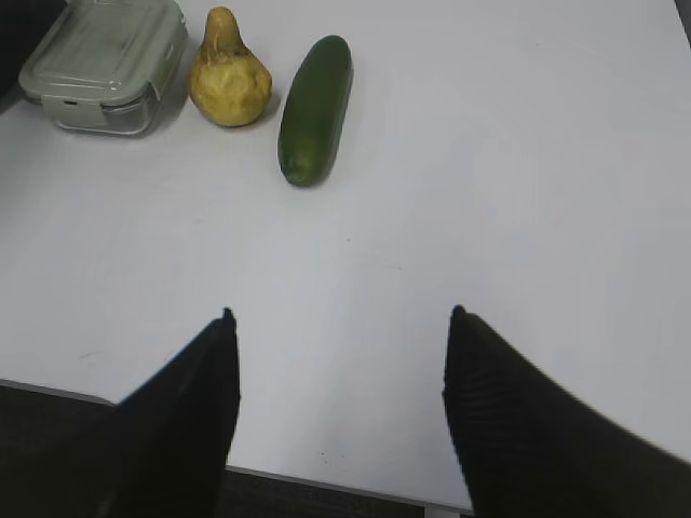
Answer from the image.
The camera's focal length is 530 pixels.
Operator: In order to align with the cucumber at (315, 106), should the arm translate left or right? Answer in JSON.
Robot: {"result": "left"}
Operator: Determine how far the end effector tips are from the lunch box at (106, 63). (Unit: centimetres) Answer in JSON.
Robot: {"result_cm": 37.9}
Operator: How far does the TCP still need to travel forward to reach the level of the cucumber at (315, 106) (centimetres)? Answer in JSON.
Robot: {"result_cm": 33.3}
Operator: Under 59 centimetres from my fingertips to the pear at (229, 76)? Answer in JSON.
Robot: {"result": true}
